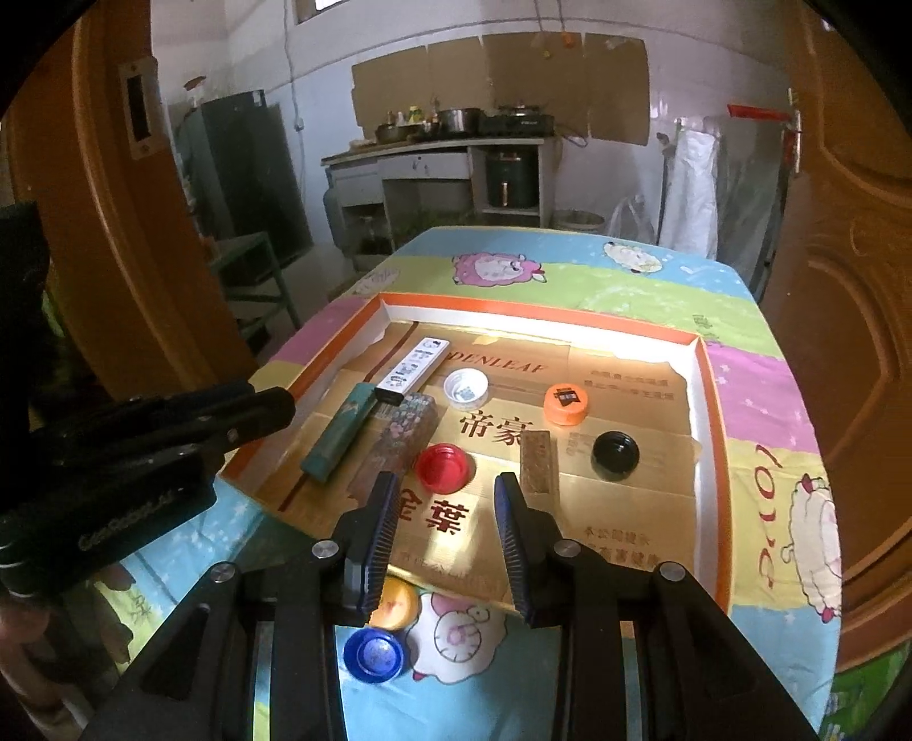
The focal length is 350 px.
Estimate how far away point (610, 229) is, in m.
1.056
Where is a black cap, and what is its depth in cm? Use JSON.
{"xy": [615, 454], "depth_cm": 18.9}
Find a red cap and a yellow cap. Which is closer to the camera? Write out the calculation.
Red cap: pixel (442, 467), depth ≈ 20.8 cm
Yellow cap: pixel (397, 608), depth ≈ 14.5 cm
Comparison: 14.5 < 20.8
Answer: yellow cap
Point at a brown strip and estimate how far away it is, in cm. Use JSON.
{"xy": [413, 328], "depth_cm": 33.6}
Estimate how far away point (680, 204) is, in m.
0.956
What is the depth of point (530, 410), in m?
0.236
